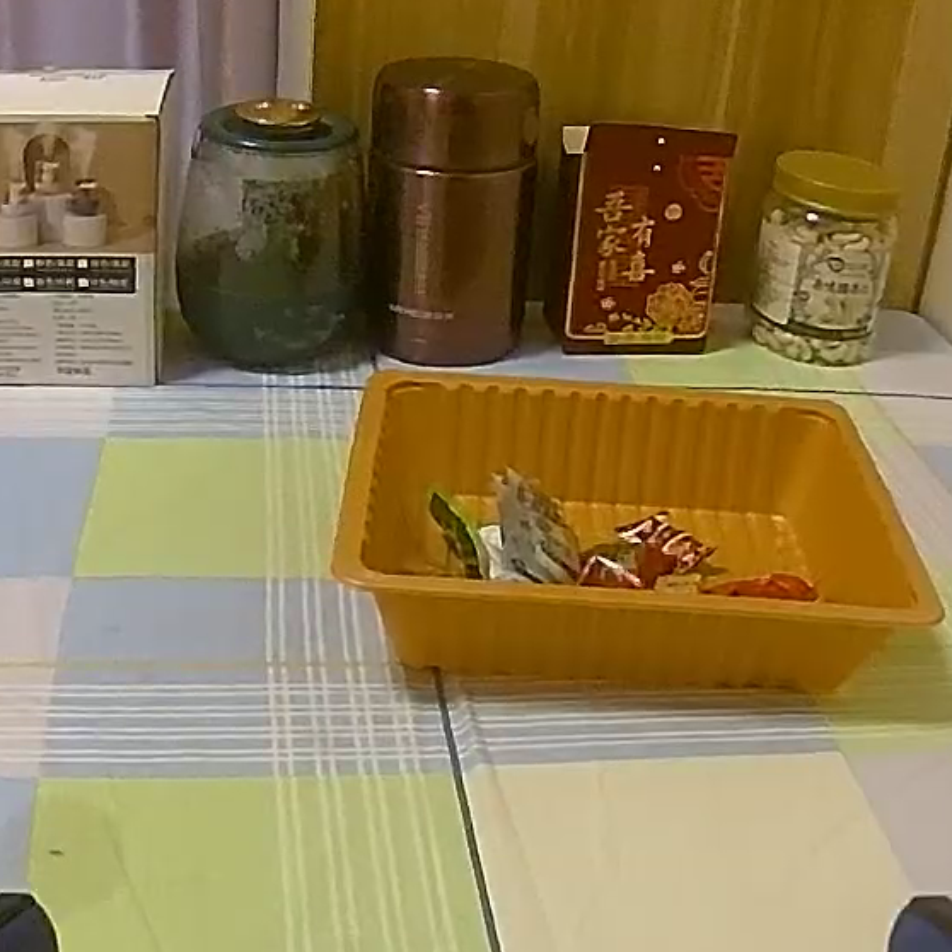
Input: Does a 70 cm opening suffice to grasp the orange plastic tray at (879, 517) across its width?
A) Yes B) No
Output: A
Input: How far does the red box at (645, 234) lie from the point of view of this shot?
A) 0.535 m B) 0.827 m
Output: B
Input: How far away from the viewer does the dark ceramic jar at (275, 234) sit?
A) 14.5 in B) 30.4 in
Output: B
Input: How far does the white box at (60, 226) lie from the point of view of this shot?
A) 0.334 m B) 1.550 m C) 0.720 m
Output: C
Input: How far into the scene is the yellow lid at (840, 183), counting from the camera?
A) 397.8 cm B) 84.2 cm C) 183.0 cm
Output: B
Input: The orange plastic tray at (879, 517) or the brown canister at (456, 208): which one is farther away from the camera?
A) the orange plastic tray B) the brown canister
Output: B
